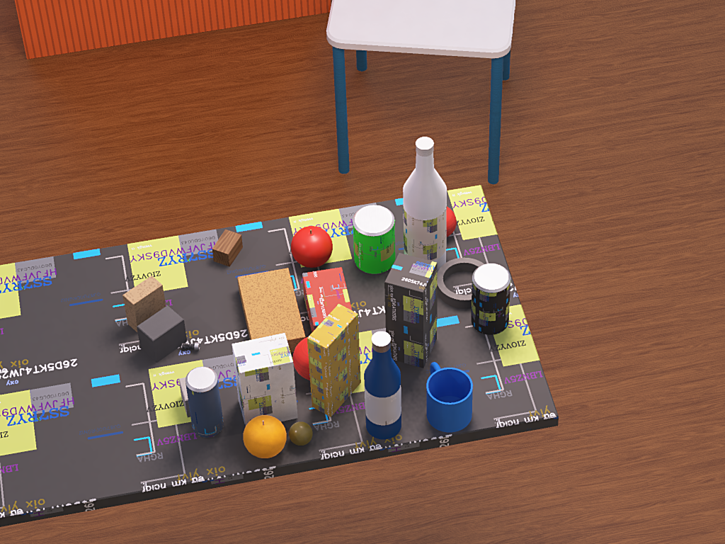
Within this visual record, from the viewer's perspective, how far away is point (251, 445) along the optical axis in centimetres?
326.8

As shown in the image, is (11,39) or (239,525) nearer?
(239,525)

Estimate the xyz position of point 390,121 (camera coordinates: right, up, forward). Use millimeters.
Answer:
(73, 391, 5161)

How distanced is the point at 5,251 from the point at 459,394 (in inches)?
73.79

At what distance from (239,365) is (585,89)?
2222mm

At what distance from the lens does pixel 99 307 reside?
3533 millimetres

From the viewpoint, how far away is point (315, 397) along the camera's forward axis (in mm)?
3345

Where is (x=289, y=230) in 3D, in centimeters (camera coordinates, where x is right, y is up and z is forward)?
(-13.3, 7.6, 364.2)

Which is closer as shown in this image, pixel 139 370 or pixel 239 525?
pixel 139 370

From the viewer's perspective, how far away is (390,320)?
335.7 cm

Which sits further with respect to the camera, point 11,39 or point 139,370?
point 11,39

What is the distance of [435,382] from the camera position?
10.949ft

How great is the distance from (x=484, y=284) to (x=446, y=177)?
65.41 inches

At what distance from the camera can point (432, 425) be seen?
3.338 metres

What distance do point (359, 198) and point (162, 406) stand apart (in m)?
1.687

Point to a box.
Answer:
(144, 302)

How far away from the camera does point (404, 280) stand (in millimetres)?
3288

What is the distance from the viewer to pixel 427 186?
3.404m
